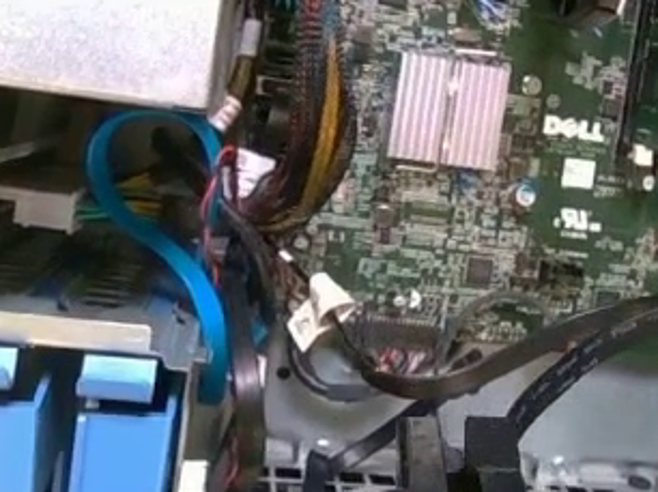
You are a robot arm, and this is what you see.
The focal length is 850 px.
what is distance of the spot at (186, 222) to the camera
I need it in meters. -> approximately 0.262m
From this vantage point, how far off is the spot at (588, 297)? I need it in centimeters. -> approximately 35.4cm
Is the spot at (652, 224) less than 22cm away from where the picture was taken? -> no
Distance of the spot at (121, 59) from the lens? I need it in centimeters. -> approximately 17.6cm
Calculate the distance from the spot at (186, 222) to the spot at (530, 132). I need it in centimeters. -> approximately 15.0cm
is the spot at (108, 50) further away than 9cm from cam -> yes
